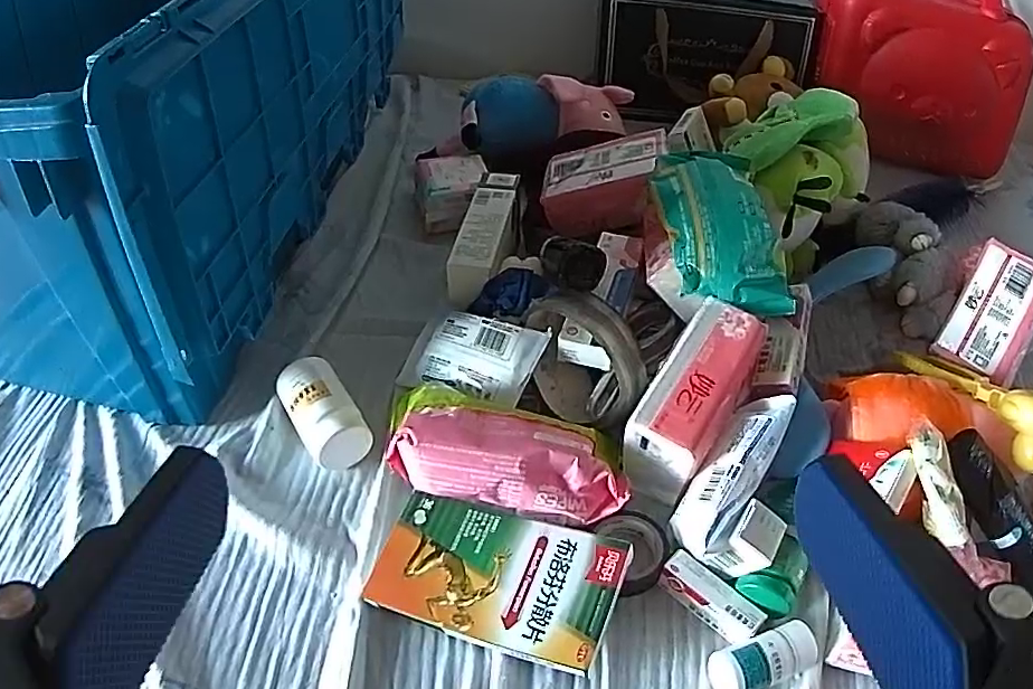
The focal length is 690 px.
Q1. After a vertical flip (top swapped with bottom), which half of the image would the red bear-shaped case at column 921, row 62 be in, right or left?
A1. right

Q2. Turning the picture 90 degrees anticlockwise into portrait, which half would hold the black box at column 703, row 39, the top or bottom?
A2. top

Q3. If the centre marker had to be moved to sit on the red bear-shaped case at column 921, row 62, should the marker go right or left?
A3. right

Q4. To carry something from the pink wipes pack over to the white pill bottle at column 325, row 414, which direction in the camera image does the arm travel, left or right?
A4. left

